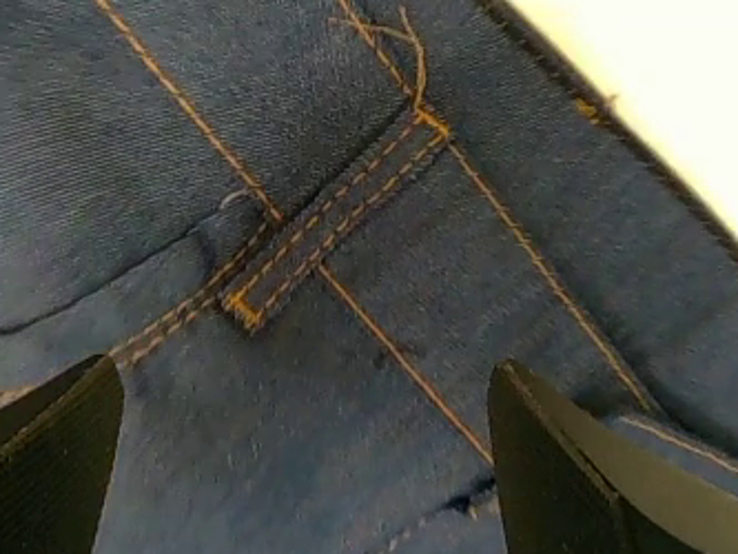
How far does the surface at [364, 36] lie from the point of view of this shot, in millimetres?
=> 179 millimeters
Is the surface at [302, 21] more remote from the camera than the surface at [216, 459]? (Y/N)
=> N
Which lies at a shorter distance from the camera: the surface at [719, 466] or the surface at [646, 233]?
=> the surface at [646, 233]
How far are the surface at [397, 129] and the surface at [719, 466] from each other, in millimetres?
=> 129 millimeters
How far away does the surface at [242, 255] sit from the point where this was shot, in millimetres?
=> 203 millimeters
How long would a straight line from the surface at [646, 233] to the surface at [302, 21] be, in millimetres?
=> 92 millimeters
